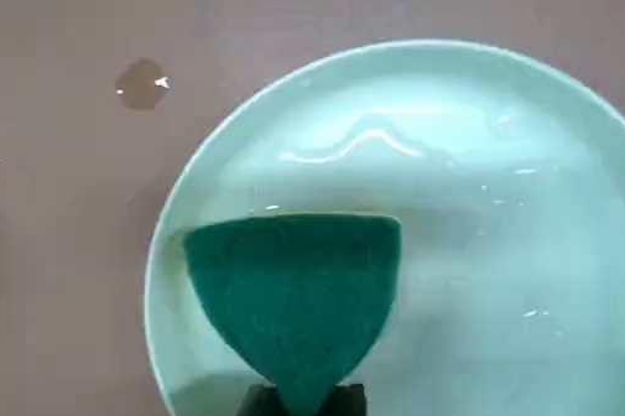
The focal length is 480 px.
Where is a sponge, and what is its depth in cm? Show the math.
Location: (292, 300)
Edges: (208, 317), (386, 317)
Size in the image = 386 - 208 = 178 px
Physical size ≈ 5.0 cm
Distance = focal length · physical size / size in the image = 480 · 5.0 / 178 = 13.5 cm
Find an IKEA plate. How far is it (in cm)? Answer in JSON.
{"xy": [531, 266], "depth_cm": 16.8}
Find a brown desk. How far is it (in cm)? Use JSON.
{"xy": [37, 266], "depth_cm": 18.6}
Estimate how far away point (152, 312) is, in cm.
16.6
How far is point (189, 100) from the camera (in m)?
0.167
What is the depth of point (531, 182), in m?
0.161
